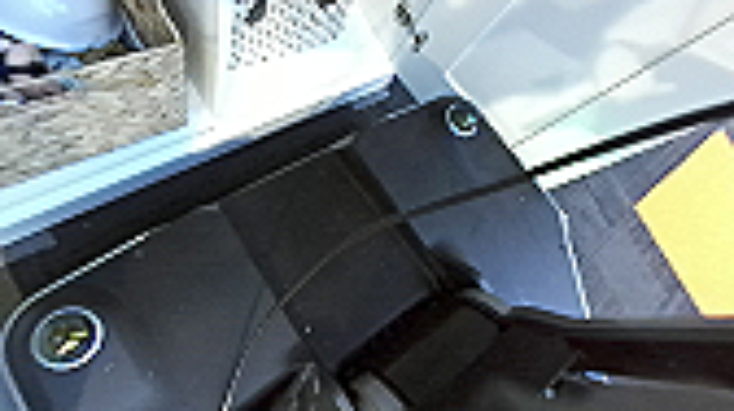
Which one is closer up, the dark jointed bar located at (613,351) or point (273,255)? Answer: Pretty sure it's the dark jointed bar located at (613,351).
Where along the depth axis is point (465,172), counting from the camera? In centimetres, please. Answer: I'd say 56.5cm.
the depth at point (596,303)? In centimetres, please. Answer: 97.7cm from the camera.
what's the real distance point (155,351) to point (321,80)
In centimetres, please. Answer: 56.6cm or so.
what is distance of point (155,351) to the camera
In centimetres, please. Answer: 37.4cm, roughly.
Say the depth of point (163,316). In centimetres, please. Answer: Estimated at 38.8cm.
